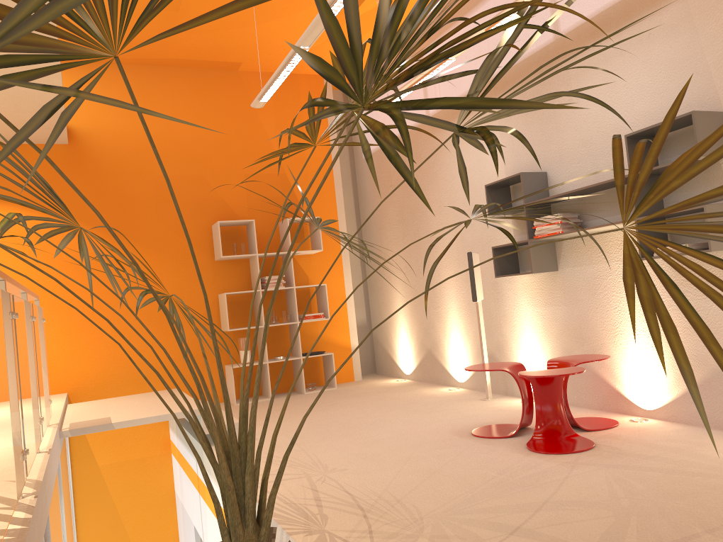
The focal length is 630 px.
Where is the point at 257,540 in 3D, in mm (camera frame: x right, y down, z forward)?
(-304, 790, 1840)

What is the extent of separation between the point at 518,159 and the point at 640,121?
1.26 metres

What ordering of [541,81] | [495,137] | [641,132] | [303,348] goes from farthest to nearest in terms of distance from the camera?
[303,348] → [641,132] → [495,137] → [541,81]

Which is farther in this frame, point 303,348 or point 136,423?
point 303,348

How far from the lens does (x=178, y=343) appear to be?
1.66 m

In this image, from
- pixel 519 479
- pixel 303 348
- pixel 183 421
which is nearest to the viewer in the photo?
pixel 519 479

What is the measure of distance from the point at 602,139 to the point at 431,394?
114 inches

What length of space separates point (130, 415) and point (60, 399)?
5.06 feet

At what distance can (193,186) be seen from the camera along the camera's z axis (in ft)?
23.5

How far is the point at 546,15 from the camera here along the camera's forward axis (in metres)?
4.82

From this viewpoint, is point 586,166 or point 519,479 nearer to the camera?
point 519,479

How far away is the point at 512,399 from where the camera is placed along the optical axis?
5.45 meters

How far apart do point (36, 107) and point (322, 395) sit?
391 centimetres

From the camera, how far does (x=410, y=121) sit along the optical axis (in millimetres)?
6890

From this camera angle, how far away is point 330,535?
271 cm

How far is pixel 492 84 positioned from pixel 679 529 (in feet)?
6.04

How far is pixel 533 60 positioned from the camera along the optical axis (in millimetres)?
5005

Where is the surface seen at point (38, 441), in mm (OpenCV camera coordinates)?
(-1611, 852, 3136)

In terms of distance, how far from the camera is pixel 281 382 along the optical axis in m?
7.37

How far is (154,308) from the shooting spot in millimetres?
6870

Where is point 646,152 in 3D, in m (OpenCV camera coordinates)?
(1.80, -0.75, 3.97)

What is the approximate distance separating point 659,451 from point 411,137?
437 centimetres

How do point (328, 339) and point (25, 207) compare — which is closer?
point (25, 207)
